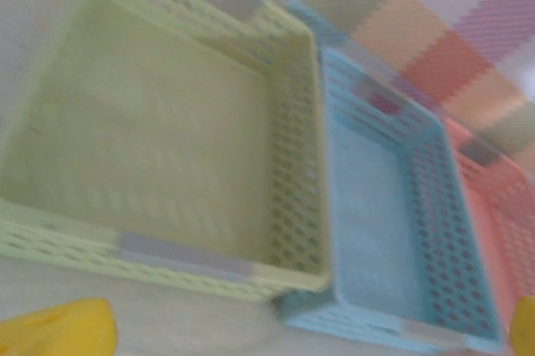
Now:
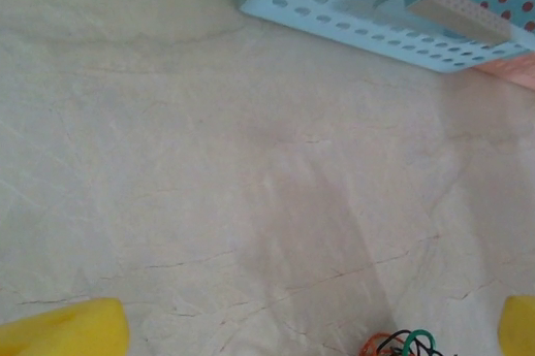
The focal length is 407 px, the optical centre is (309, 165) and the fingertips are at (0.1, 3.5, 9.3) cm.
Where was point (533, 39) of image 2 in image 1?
[484, 344]
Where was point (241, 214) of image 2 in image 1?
out of view
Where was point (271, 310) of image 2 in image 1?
out of view
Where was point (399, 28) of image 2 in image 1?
[388, 335]
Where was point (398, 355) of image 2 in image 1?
out of view
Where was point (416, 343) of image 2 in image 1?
out of view
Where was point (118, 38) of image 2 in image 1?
[205, 351]
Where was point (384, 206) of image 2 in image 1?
out of view
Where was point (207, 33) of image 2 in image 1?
[260, 341]
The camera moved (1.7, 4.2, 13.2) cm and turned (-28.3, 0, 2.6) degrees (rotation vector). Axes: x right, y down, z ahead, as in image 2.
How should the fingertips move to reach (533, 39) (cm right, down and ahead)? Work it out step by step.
Match in image 1: (484, 344)
Lens distortion: small
With the camera's turn undone = (484, 344) rotated by (28.3, 0, -2.6) degrees = (473, 125)
Disparity in y = 125 - 39 = 86 px
Pixels from centre = 125 - 165 = -40 px
Depth = (focal length * move down - pixels from centre * move ahead) / disparity = (407 * 4.2 - (-40) * 13.2) / 86 = (1709.4 - (-528)) / 86 = 2237.4 / 86 = 26.0 cm
Right of the camera ~ 14.5 cm
Down from the camera ~ -8.1 cm
From the fingertips = (right, down, depth) - fingertips = (14.5, -8.1, 26.0) - (0.1, 3.5, 9.3) = (14.4, -11.6, 16.7) cm
Would closing now pinch that exact spot? no
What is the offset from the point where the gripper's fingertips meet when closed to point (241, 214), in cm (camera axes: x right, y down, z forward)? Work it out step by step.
Match in image 1: out of view, so can't triangulate
Depth ~ 20.7 cm
Right of the camera = (x - centre x) * depth / focal length = (241 - 309) * 20.7 / 407 = -3.5 cm
Down from the camera = (y - centre y) * depth / focal length = (214 - 165) * 20.7 / 407 = 2.5 cm
From the fingertips = (right, down, depth) - fingertips = (-3.5, 2.5, 20.7) - (0.1, 3.5, 9.3) = (-3.6, -1.0, 11.4) cm
Would closing now pinch that exact spot? no
